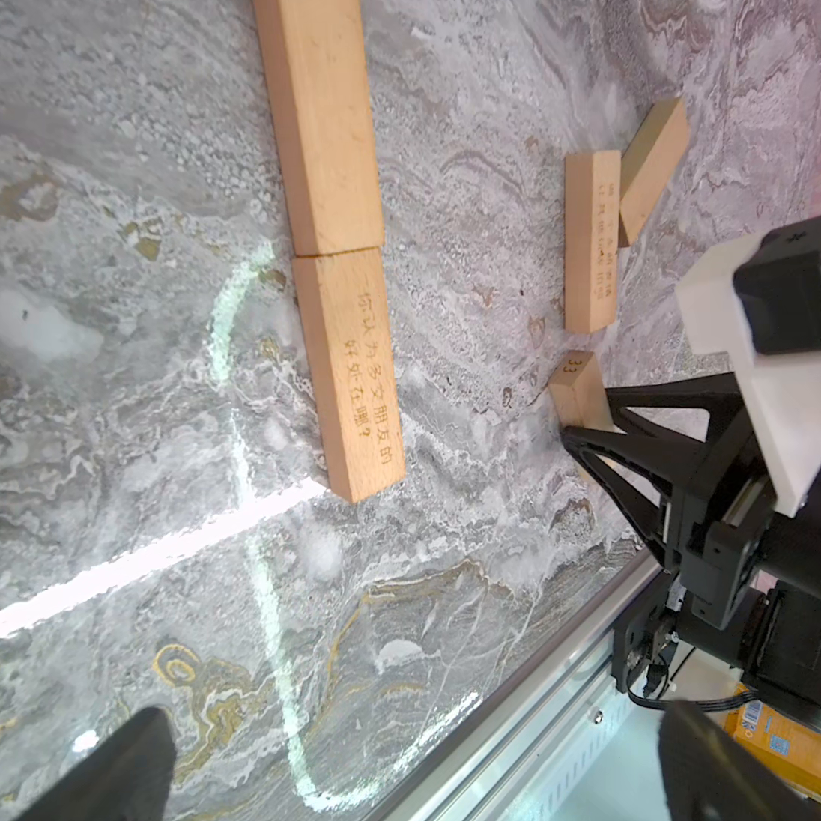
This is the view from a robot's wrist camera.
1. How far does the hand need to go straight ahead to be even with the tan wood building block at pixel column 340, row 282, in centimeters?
9.1 cm
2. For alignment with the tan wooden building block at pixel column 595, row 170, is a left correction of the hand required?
no
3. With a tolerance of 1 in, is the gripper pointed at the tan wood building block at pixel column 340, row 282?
no
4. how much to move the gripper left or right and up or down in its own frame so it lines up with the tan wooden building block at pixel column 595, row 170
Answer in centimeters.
7.9 cm to the right / 8.8 cm up
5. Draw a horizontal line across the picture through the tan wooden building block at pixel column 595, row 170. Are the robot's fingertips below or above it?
below
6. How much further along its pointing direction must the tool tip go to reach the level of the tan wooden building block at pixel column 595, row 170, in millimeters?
187 mm
